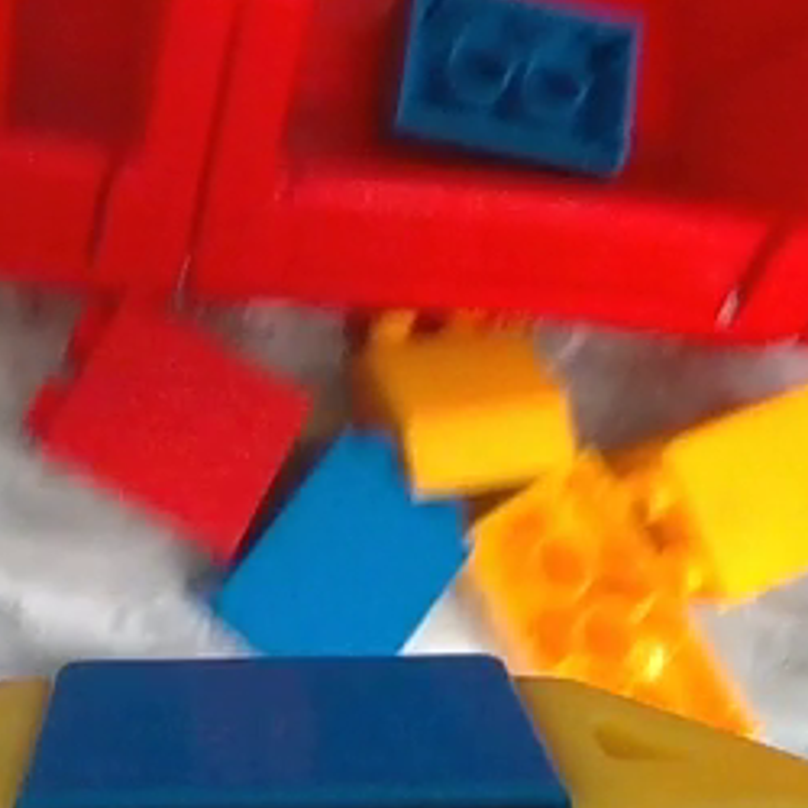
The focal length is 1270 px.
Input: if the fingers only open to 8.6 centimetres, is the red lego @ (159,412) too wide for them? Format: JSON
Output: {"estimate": false}
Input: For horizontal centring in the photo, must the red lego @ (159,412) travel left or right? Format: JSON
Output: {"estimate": "right"}
